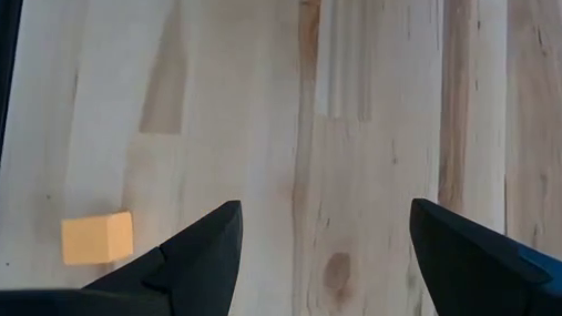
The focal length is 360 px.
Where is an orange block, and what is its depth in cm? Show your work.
Position in the image: (98, 236)
Edges: (94, 217), (100, 263)
Size in pixels = √((100 - 94)² + (263 - 217)²) = 46 px
Real size ≈ 2.9 cm
Depth = focal length × real size / size in pixels = 360 × 2.9 / 46 = 22.7 cm
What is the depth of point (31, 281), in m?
0.251
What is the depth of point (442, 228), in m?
0.086
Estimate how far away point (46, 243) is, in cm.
25.3
